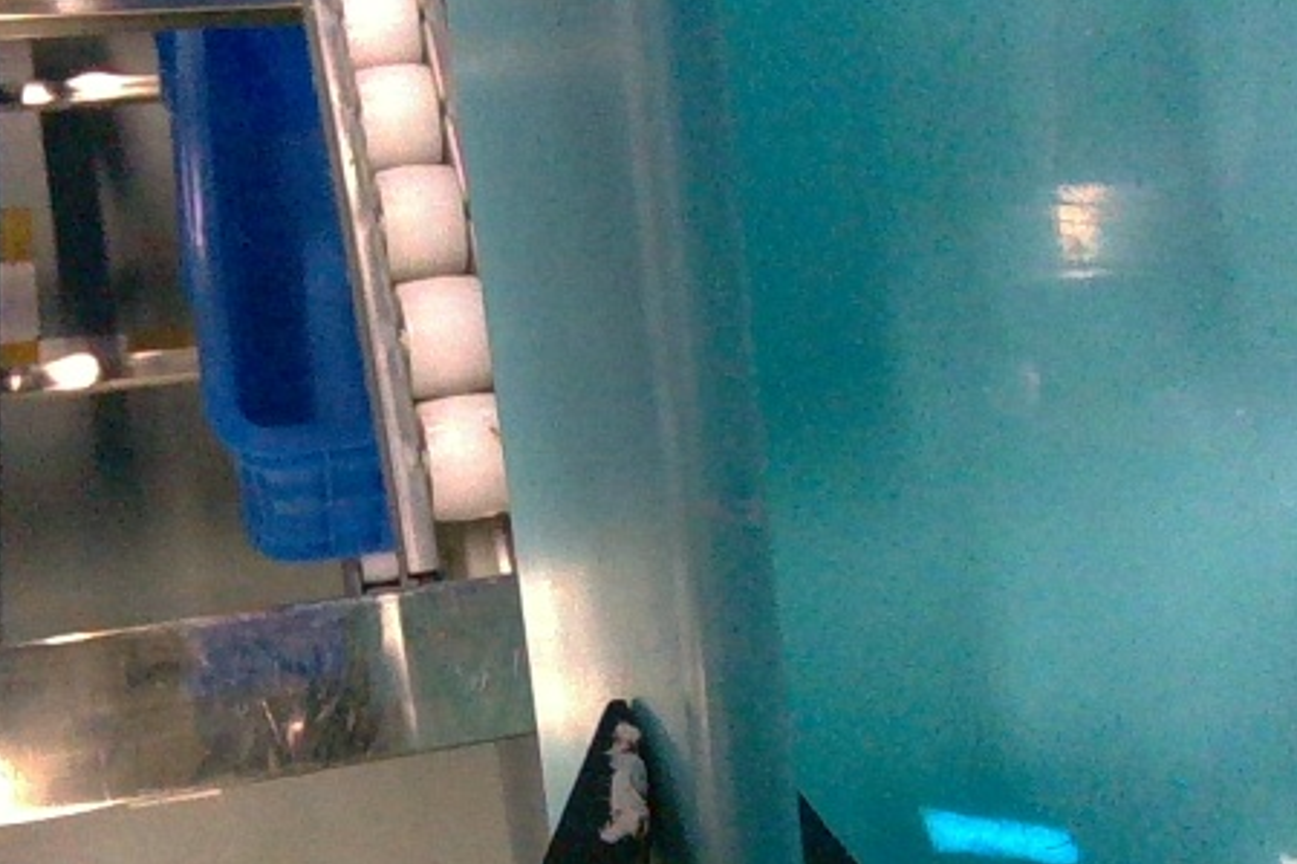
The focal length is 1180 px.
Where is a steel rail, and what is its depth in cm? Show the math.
Position in the image: (53, 729)
Endpoints: (52, 643), (76, 803)
Apparent span = sqrt((76 - 52)^2 + (803 - 643)^2) = 162 px
Actual span: about 3.4 cm
Distance from the camera = focal length * actual span / apparent span = 1180 * 3.4 / 162 = 24.8 cm
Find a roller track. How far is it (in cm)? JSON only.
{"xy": [400, 140], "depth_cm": 32.5}
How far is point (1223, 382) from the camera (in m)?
0.184
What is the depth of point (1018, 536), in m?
0.173
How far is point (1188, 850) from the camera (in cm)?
17.7
